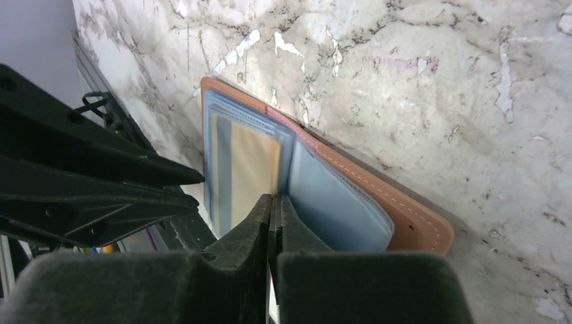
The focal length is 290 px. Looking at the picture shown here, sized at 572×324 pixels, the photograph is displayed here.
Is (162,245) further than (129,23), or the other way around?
(162,245)

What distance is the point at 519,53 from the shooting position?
0.233 feet

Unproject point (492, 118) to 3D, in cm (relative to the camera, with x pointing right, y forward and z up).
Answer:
(5.6, 7.9, 1.2)

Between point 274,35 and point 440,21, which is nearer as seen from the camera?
point 440,21

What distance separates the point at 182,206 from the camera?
17.7 cm

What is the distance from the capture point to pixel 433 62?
8.6 cm

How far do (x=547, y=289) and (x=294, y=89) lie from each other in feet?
0.363

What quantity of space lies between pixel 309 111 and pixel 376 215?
5.3 cm

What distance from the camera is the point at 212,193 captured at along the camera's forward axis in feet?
0.665

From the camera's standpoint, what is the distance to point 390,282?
0.032 metres

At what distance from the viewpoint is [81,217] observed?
0.576 ft

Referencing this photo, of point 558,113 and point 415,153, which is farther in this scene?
point 415,153

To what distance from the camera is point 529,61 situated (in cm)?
7.0

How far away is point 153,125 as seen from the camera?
303 millimetres

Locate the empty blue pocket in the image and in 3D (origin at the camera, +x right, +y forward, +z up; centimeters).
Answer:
(337, 202), at (2.1, 12.4, -1.6)

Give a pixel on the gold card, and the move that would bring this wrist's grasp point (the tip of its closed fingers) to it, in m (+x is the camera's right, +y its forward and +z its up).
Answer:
(246, 175), offset (-0.017, 0.018, 0.012)

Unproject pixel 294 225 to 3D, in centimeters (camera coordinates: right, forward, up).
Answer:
(0.2, 9.9, -2.1)

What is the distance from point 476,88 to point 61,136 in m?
0.196

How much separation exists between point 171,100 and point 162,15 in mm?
64
